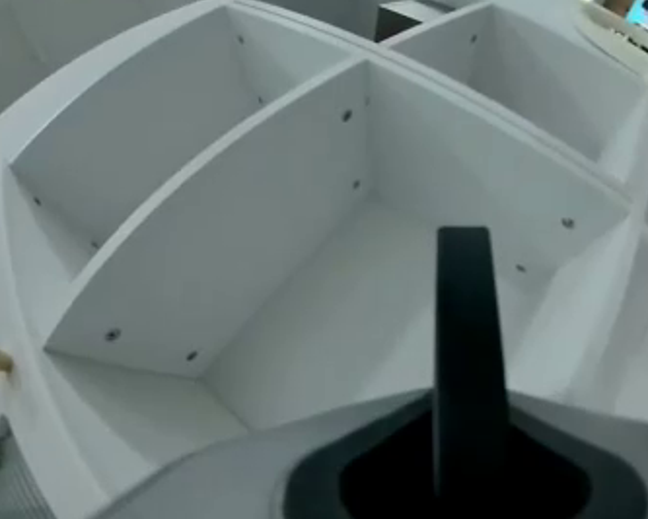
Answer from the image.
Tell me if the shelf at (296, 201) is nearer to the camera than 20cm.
nope
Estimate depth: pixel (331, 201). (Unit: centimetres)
44.9cm
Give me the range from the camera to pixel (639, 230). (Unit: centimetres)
15.2cm
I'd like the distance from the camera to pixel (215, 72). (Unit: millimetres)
520mm
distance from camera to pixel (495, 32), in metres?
0.374m
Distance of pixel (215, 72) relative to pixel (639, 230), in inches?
27.0in
